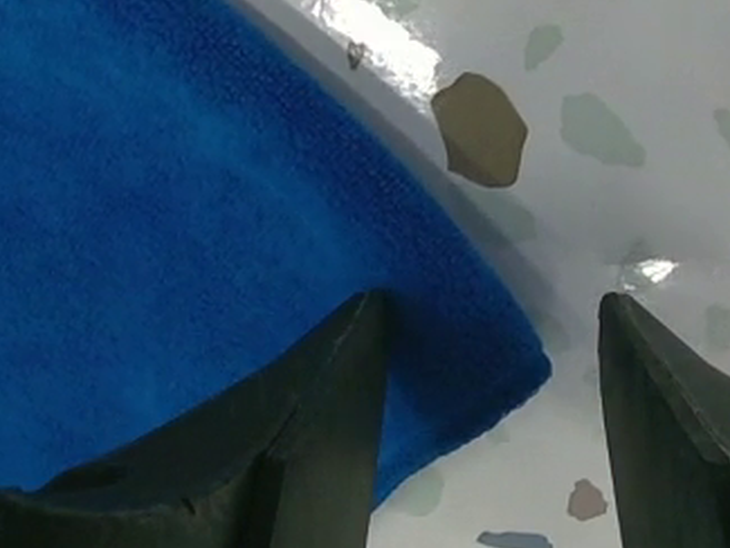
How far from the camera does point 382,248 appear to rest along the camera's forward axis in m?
0.16

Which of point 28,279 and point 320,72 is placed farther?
point 28,279

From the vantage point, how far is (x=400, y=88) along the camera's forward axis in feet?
0.49

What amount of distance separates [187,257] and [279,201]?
23mm

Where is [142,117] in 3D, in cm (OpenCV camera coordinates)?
(-3.9, -2.8, 16.2)

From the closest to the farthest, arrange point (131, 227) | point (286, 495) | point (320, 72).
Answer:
point (286, 495) → point (320, 72) → point (131, 227)

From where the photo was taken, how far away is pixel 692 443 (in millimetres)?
81

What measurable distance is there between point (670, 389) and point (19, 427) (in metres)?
0.16

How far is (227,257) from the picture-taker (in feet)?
0.57

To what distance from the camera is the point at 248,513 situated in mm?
73

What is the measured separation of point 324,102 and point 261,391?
0.217 ft

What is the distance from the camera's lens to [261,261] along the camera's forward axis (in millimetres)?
171

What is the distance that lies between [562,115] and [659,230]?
2.7 cm

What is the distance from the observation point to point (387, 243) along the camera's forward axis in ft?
0.53

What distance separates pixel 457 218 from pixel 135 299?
0.219 feet

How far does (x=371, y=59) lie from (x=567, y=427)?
83mm

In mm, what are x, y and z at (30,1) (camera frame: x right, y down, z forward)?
(-56, -47, 157)

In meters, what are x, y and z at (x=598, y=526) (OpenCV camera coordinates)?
(0.050, 0.054, 0.188)

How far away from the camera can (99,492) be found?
0.235 ft

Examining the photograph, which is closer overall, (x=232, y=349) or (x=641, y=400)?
(x=641, y=400)

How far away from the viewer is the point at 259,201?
0.17 metres

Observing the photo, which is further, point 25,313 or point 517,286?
point 25,313

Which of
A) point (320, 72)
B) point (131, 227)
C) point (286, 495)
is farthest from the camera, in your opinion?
point (131, 227)
